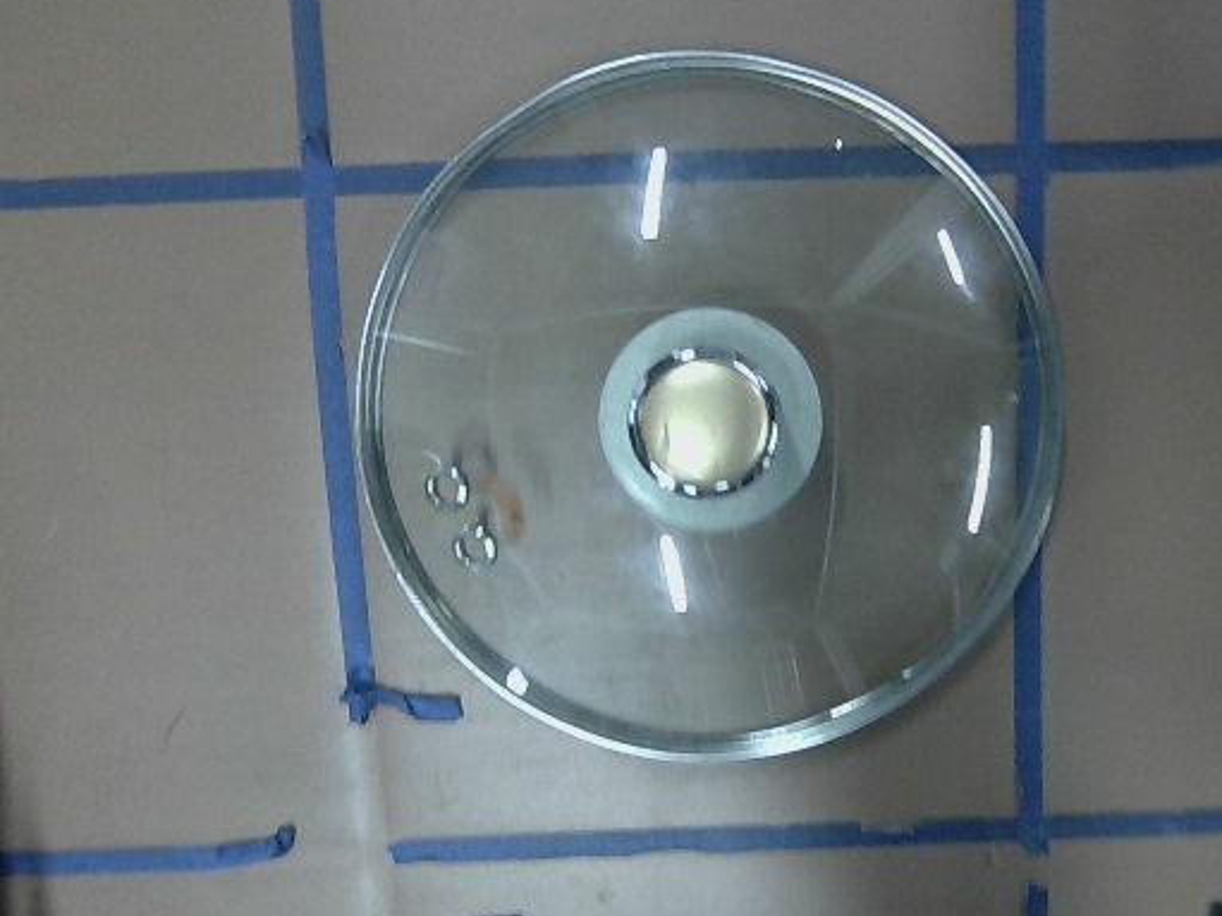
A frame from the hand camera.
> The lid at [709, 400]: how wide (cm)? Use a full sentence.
The lid at [709, 400] has a width of 24.1 cm.
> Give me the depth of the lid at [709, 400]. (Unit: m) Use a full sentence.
The lid at [709, 400] has a depth from the camera of 0.321 m.
